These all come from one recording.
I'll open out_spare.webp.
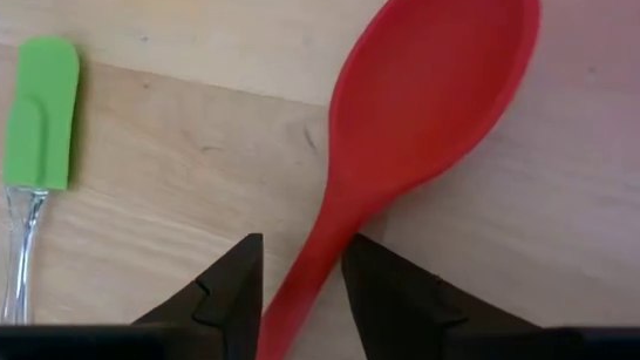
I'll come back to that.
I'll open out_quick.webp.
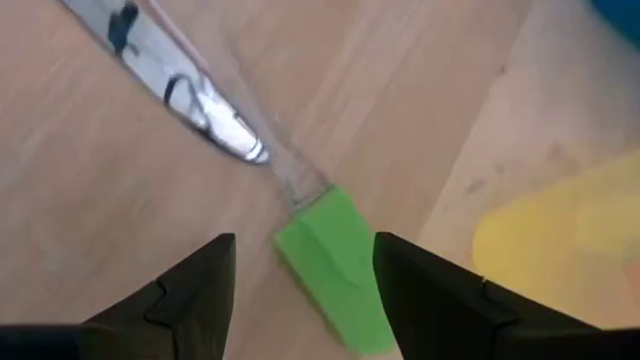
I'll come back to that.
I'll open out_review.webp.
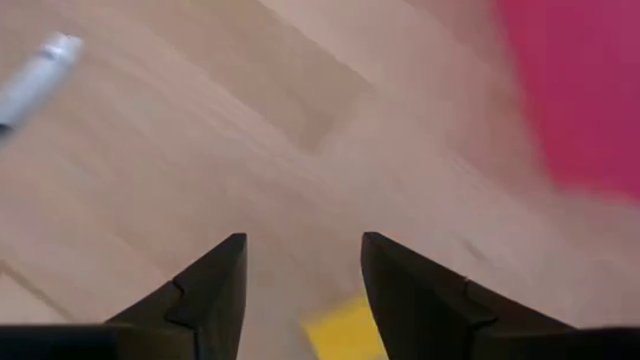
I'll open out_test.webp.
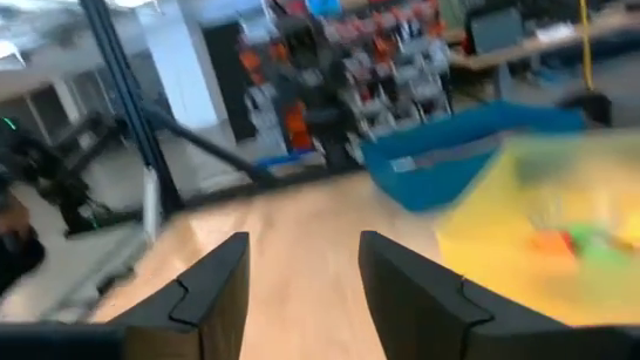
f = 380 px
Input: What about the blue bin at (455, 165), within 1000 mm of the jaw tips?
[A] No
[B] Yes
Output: B
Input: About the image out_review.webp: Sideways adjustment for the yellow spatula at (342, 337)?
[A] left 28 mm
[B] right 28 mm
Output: B
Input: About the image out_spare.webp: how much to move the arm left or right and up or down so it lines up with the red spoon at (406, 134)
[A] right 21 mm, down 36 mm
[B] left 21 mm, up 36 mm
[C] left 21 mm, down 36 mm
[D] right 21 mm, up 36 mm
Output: D
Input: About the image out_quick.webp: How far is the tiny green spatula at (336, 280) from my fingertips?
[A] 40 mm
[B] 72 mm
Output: A
